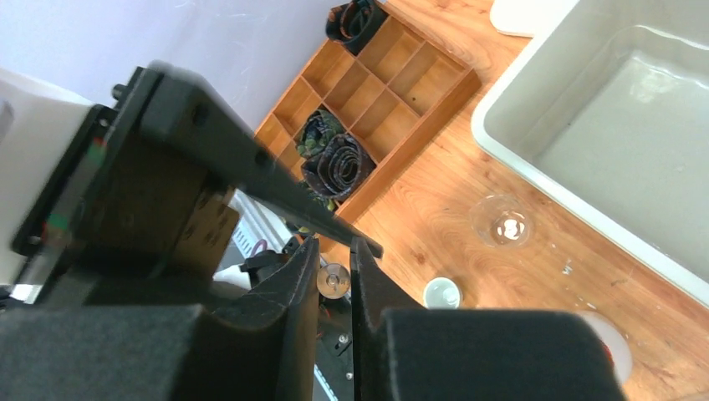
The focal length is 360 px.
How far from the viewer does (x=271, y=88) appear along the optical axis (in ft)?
2.167

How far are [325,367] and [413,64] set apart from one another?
1.517ft

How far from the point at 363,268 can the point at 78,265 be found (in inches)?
3.44

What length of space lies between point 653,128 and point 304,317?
1.467 feet

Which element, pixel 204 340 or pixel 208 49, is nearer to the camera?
pixel 204 340

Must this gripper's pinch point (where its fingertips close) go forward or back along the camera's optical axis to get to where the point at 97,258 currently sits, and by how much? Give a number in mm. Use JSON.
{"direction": "back", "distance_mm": 34}

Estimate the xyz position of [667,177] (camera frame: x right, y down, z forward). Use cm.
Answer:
(31.8, -2.1, 35.8)

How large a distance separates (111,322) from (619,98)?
0.499m

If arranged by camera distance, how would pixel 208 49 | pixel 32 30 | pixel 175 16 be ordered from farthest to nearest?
1. pixel 208 49
2. pixel 175 16
3. pixel 32 30

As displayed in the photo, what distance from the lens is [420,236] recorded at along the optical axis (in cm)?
49.7

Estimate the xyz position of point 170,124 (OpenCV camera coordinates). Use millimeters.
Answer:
(-55, -22, 109)

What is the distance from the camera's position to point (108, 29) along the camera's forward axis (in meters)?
0.466

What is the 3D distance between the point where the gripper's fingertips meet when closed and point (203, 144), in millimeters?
64

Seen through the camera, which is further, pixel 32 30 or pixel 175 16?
pixel 175 16

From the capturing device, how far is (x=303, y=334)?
8.4cm

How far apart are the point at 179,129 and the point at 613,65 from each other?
1.542ft

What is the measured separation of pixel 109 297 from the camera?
10.2 centimetres

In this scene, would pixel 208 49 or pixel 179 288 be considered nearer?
pixel 179 288

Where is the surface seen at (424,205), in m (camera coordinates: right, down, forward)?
(0.102, 0.011, 0.504)

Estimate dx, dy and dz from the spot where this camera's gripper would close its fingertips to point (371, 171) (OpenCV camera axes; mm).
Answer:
(35, -57, 359)

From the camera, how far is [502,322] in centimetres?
3.3

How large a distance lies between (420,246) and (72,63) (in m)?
0.521

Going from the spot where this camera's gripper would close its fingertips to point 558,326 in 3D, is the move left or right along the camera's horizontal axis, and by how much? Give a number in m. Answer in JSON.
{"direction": "right", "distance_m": 0.025}

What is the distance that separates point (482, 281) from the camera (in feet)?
1.447

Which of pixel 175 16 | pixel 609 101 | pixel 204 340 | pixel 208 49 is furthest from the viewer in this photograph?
pixel 208 49

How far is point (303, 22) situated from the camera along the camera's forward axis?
2.018ft

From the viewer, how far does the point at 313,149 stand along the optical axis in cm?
55.0
